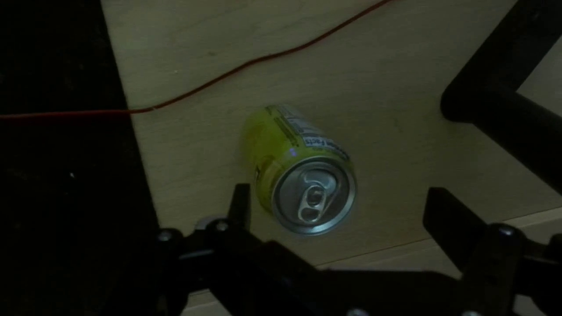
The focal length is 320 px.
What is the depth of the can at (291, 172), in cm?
19.9
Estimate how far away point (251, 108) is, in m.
0.292
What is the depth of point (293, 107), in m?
0.285
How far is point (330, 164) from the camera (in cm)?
19.0
